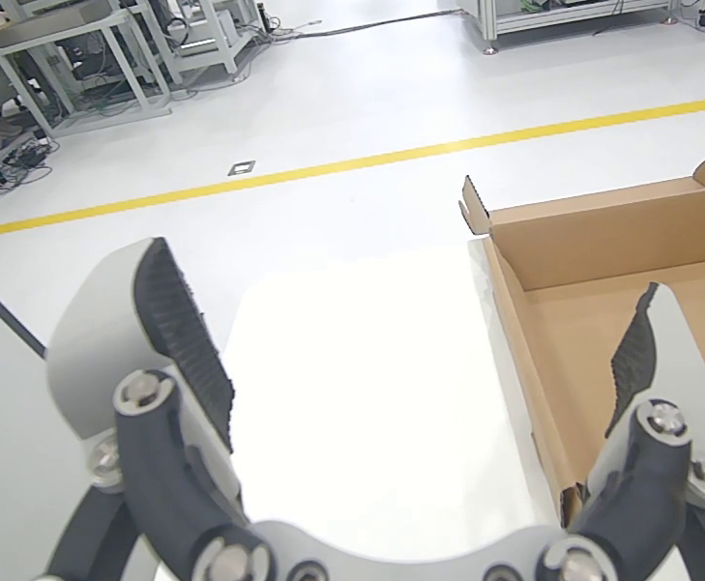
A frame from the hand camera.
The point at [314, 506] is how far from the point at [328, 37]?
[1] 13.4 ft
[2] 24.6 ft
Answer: 1
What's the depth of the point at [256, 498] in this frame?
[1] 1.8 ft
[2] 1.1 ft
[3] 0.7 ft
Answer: 2
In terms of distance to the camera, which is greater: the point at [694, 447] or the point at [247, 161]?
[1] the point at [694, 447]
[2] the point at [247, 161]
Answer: 2
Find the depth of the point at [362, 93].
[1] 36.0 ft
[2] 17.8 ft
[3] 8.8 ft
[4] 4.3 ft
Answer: 3
